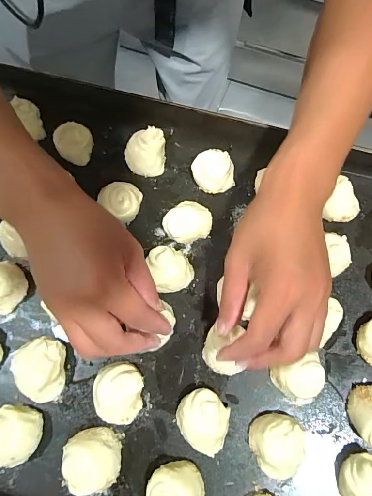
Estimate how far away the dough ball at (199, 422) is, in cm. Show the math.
Opposite edges: (205, 387), (205, 455)
Real span ≈ 5.7 cm
Span in the image = 455 - 387 = 68 px
Focal length ≈ 340 px
Depth = focal length * real span / span in the image = 340 * 5.7 / 68 = 28.5 cm
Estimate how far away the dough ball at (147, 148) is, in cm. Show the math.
Opposite edges: (149, 126), (149, 178)
Real span ≈ 5.6 cm
Span in the image = 178 - 126 = 52 px
Depth = focal length * real span / span in the image = 340 * 5.6 / 52 = 36.6 cm
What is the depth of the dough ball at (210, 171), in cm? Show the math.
Opposite edges: (213, 148), (213, 194)
Real span ≈ 4.9 cm
Span in the image = 194 - 148 = 46 px
Depth = focal length * real span / span in the image = 340 * 4.9 / 46 = 36.2 cm
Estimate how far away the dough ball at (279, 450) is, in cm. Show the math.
Opposite edges: (276, 412), (276, 480)
Real span ≈ 5.7 cm
Span in the image = 480 - 412 = 68 px
Depth = focal length * real span / span in the image = 340 * 5.7 / 68 = 28.5 cm
